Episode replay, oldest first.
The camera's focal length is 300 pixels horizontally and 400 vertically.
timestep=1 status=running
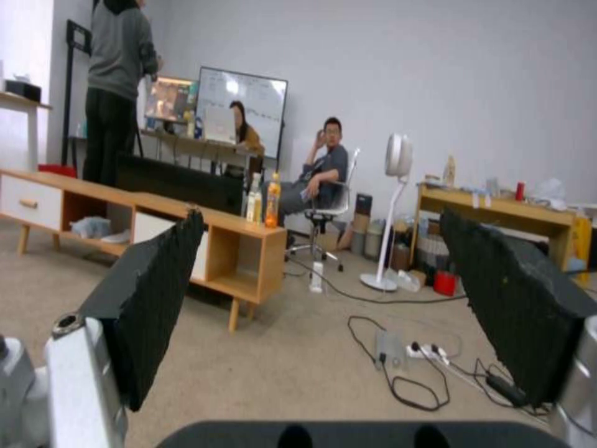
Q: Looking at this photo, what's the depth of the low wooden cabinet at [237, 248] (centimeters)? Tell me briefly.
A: Close to 170 cm.
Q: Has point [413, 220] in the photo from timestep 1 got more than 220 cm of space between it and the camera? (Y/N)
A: Y
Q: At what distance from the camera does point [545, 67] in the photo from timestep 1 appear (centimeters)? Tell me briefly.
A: Depth: 373 cm.
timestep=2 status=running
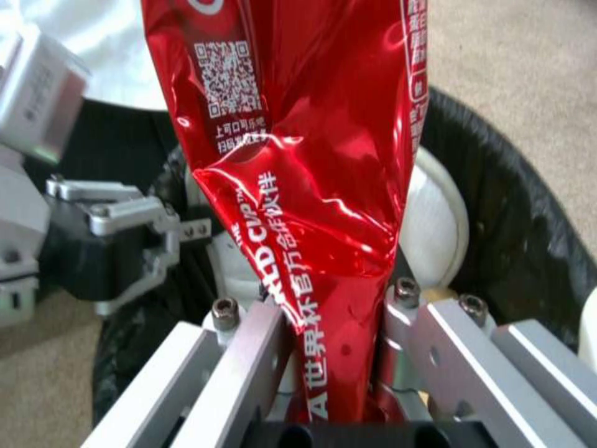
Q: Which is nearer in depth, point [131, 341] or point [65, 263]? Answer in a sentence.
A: That would be point [65, 263].
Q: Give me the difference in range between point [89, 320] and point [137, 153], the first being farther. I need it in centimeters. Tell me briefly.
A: Close to 15 cm.
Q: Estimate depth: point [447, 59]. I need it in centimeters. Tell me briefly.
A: Depth: 95 cm.
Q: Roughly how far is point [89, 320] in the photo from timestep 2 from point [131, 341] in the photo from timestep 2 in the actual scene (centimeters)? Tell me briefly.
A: Estimated: 48 cm.
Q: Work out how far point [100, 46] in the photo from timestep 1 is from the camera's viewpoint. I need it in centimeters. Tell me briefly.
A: 235 cm or so.
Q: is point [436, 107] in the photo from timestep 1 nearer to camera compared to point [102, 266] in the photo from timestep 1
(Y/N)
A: N
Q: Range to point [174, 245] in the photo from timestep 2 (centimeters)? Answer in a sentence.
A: I'd estimate 18 cm.
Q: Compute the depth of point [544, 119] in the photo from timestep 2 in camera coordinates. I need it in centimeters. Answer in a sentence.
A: The camera is 75 cm from point [544, 119] in the photo from timestep 2.
